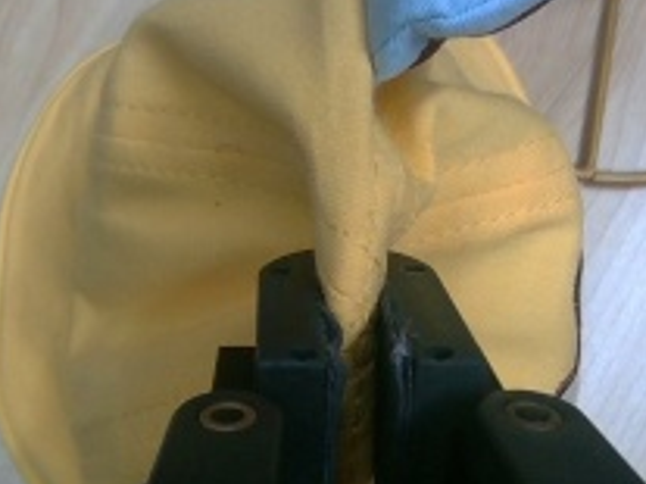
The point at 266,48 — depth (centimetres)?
11.3 cm
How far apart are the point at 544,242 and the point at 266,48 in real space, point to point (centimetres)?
7.4 cm
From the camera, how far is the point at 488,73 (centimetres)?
26.4 cm
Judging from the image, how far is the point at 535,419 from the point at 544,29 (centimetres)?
23.6 cm
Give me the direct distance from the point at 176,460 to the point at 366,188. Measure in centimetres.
4.9 cm
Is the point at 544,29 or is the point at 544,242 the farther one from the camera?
the point at 544,29
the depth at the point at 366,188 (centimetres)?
9.8 cm
